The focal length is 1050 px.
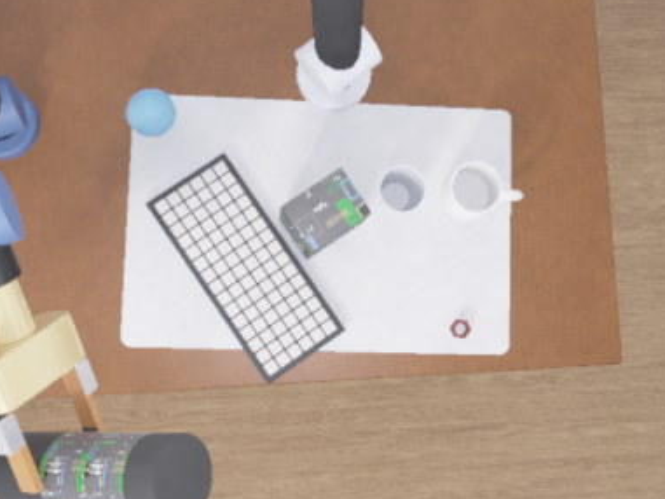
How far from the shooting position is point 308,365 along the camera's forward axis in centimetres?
147.2

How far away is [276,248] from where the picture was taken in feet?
4.793

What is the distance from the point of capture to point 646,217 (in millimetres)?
2134

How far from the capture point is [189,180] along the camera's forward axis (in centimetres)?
146.3

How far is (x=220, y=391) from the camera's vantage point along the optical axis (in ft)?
6.765

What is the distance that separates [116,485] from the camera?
3.445 ft

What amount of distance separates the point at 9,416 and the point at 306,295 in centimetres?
49.4

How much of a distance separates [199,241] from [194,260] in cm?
2.7

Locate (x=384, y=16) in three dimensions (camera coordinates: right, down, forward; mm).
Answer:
(76, -339, 1511)

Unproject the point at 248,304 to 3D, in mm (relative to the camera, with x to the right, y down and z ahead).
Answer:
(-114, 74, 1454)

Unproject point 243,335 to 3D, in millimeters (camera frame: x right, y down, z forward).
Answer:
(-121, 117, 1451)

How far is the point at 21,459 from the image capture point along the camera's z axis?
1.082 metres

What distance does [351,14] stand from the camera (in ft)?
3.821

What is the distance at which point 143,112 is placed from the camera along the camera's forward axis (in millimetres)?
1414
